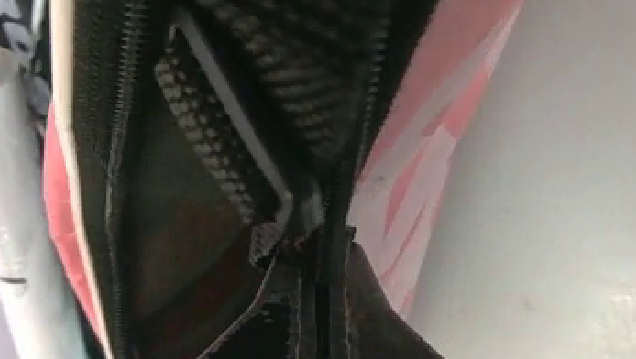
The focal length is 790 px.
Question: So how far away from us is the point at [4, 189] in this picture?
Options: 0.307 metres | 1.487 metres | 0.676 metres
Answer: 0.676 metres

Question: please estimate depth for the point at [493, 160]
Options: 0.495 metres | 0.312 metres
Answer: 0.312 metres

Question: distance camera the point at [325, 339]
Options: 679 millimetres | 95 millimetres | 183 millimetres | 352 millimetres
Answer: 95 millimetres

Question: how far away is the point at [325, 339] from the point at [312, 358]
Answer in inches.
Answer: 0.2 inches

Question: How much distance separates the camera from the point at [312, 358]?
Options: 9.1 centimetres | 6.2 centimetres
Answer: 9.1 centimetres

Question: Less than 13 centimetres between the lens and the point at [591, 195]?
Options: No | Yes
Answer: No

